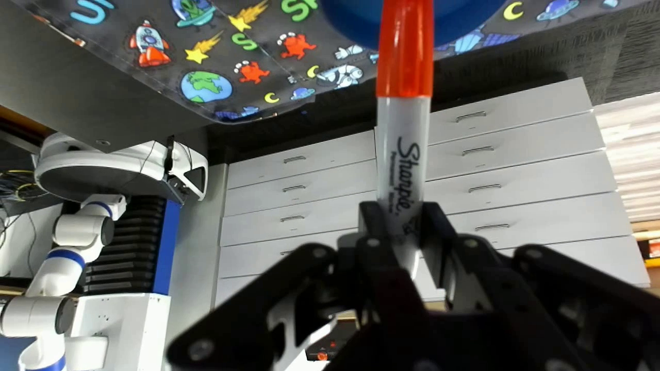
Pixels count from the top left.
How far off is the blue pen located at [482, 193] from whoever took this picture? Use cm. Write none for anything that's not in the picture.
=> none
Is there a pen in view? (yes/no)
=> Yes
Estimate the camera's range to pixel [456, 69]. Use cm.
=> Pixel [456, 69] sits about 151 cm away.
